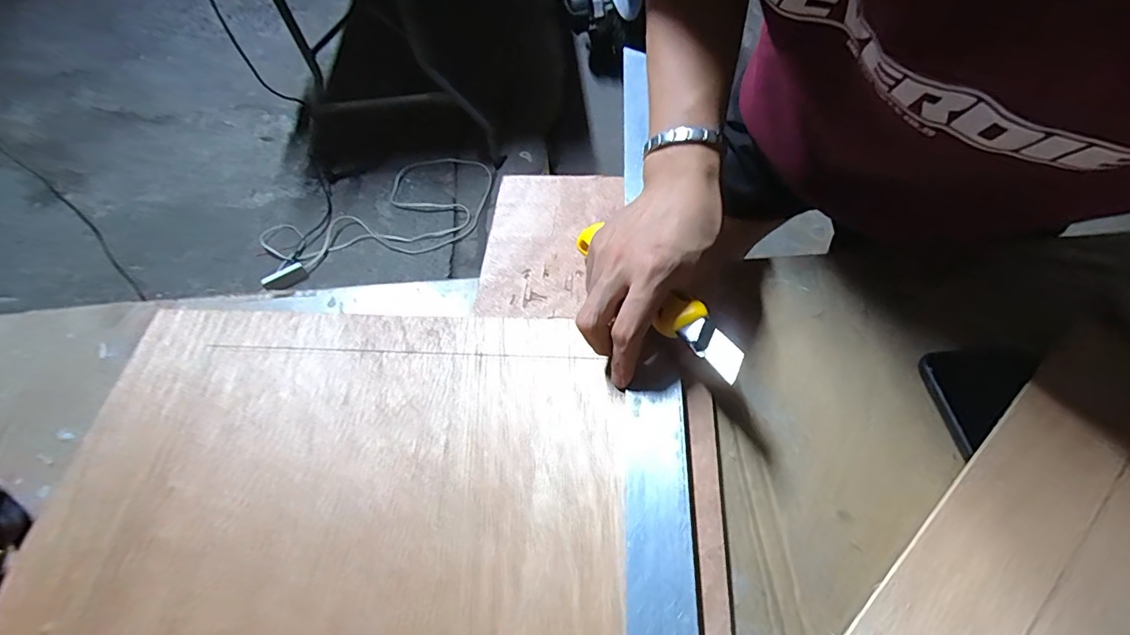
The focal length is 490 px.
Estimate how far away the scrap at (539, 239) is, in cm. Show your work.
Edges: (495, 203), (623, 203)
True size ≈ 10.9 cm
Apparent size = 623 - 495 = 128 px
Distance = focal length * true size / apparent size = 490 * 10.9 / 128 = 41.7 cm
